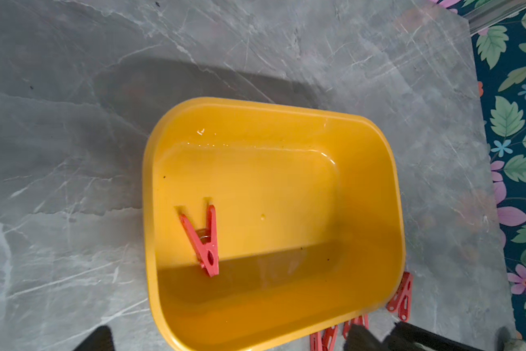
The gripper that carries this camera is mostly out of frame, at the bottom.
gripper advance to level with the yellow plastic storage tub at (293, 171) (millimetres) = 200
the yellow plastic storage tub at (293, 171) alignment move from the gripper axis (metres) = right: 0.060 and down: 0.029
